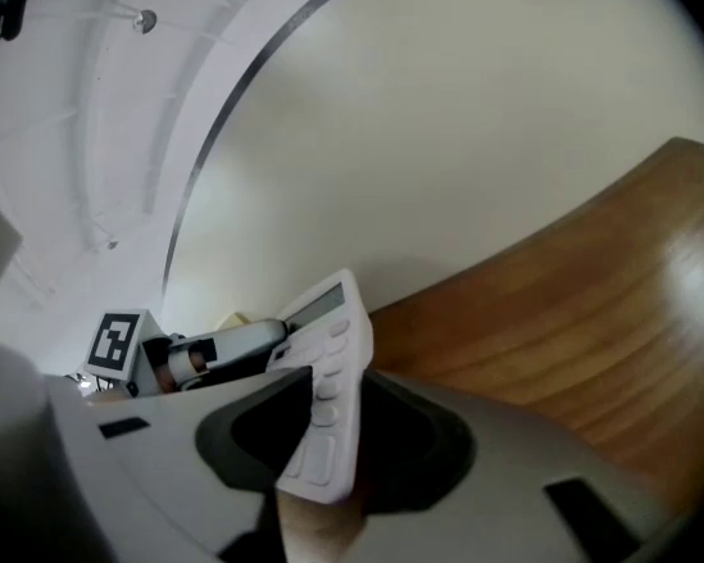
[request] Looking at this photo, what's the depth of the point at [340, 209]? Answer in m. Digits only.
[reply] 0.163
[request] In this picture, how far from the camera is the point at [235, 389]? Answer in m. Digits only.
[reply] 0.067
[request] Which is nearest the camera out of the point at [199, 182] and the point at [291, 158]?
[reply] point at [291, 158]
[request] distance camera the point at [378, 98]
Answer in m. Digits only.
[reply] 0.105
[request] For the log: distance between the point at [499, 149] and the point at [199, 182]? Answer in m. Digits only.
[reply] 0.293
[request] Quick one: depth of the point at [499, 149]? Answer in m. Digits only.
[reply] 0.107
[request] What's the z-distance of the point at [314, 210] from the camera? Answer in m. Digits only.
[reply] 0.168
